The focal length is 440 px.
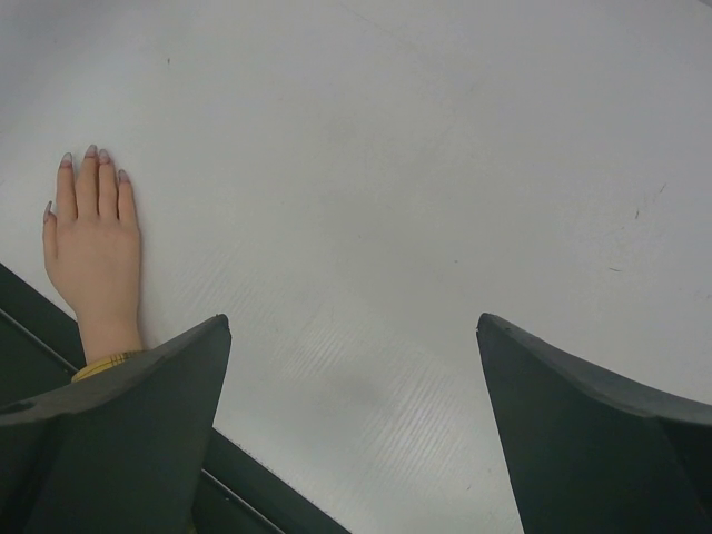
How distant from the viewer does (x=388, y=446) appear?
0.385m

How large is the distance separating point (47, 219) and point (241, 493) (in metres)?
0.315

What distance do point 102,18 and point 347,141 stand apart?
31.7 cm

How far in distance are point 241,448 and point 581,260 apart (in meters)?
0.369

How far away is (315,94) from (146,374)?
0.432m

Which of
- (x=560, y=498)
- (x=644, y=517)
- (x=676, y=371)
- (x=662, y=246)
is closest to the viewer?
(x=644, y=517)

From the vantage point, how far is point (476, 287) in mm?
421

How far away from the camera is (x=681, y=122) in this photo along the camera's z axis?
467 millimetres

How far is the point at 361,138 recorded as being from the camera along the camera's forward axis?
45.6cm

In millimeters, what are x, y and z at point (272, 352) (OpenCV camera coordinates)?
(-79, 74, 403)

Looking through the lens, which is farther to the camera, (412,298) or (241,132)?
(241,132)

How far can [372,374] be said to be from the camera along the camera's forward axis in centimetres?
40.0

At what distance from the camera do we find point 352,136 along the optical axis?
1.497 feet

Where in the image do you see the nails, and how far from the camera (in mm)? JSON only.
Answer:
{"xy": [91, 152], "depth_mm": 437}

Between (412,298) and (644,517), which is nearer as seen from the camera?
(644,517)

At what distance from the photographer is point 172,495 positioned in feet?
0.347

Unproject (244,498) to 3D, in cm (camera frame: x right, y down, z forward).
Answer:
(-9.9, 19.8, 37.6)

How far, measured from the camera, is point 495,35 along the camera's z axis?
1.604 feet
